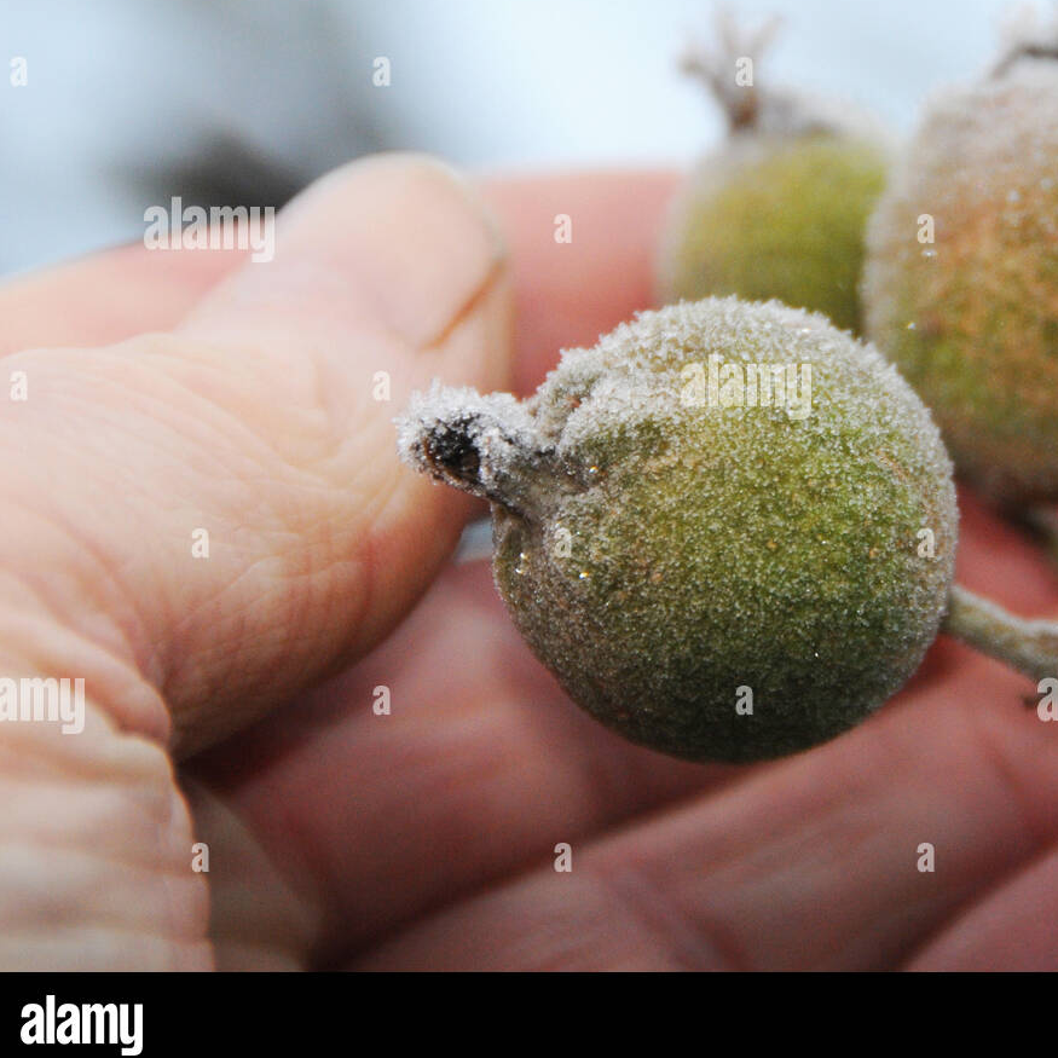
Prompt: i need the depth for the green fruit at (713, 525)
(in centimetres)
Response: 12.9

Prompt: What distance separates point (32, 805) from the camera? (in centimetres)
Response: 12.5

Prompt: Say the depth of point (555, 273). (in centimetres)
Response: 20.6

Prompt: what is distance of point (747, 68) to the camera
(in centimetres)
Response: 17.0

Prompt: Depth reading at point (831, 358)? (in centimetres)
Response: 13.6

